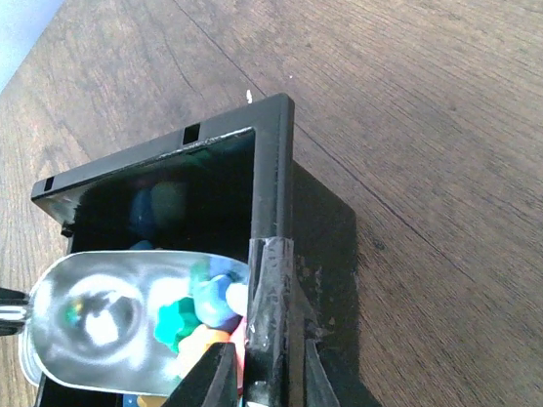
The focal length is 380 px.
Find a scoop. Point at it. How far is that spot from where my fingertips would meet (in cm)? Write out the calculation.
Where the fingertips would meet: pixel (269, 363), depth ≈ 9.5 cm
Scoop: pixel (90, 311), depth ≈ 17.6 cm
Ahead = object depth - fingertip depth = 17.6 - 9.5 = 8.1 cm
Right of the fingertips ≈ -8.2 cm
Down from the fingertips ≈ 0.5 cm
Total distance = √(ahead² + right² + down²) = √(8.1² + (-8.2)² + 0.5²) = 11.5 cm
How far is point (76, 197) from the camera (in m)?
0.17
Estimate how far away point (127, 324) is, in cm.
17.4
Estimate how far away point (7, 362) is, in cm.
30.3
